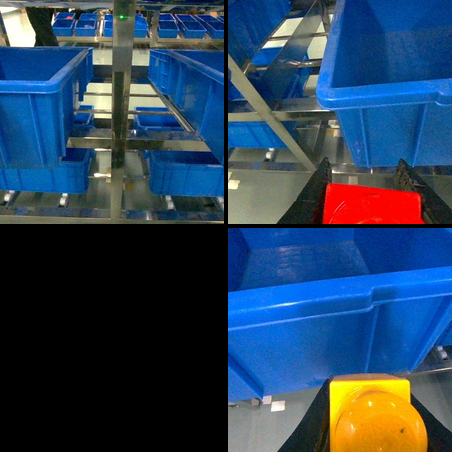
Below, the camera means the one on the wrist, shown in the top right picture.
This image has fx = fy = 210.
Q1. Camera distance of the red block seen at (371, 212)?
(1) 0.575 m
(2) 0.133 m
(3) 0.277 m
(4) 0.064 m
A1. (4)

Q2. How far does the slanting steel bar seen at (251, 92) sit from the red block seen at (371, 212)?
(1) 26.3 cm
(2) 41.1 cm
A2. (2)

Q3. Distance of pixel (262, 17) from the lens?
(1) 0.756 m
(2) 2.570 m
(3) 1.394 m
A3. (1)

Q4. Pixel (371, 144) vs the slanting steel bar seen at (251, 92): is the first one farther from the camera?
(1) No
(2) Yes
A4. (1)

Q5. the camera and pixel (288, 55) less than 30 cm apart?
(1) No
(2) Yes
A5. (1)

